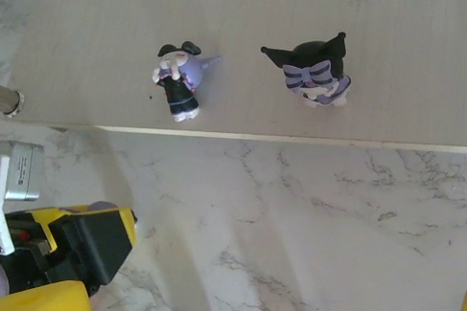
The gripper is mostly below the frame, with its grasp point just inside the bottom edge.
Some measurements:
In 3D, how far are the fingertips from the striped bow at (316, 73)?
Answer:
My estimate: 6.2 inches.
